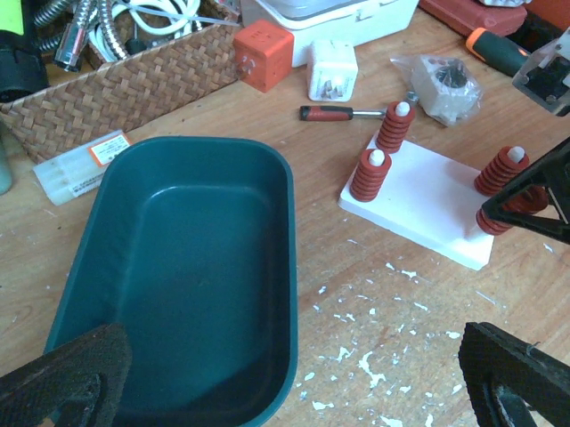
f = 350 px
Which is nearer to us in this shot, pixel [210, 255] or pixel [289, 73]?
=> pixel [210, 255]
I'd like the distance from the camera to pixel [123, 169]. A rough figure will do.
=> 31 cm
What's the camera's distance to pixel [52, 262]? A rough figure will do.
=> 32 cm
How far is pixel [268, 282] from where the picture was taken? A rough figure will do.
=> 32 cm
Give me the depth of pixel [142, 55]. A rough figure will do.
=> 35 cm
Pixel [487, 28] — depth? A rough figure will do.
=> 54 cm
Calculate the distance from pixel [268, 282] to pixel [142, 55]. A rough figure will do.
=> 26 cm
